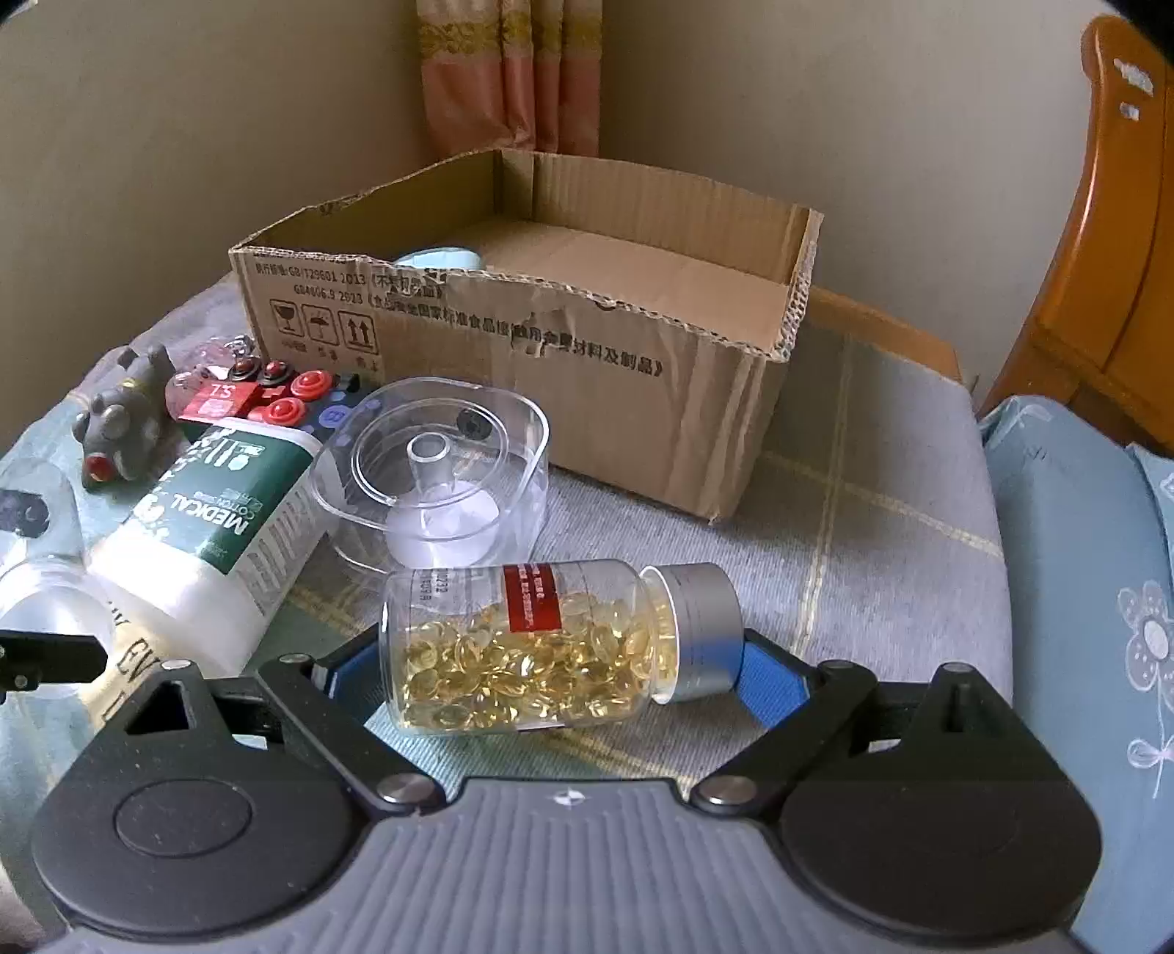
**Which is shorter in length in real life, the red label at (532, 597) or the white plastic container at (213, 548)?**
the red label

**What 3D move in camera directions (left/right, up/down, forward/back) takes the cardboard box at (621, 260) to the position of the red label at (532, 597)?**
left by 4.5 cm, down by 18.7 cm and back by 21.7 cm

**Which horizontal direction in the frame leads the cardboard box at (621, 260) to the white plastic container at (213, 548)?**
left

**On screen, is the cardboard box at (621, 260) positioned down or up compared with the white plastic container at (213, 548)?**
up

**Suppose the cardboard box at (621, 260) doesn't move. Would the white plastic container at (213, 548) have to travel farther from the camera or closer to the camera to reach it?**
farther

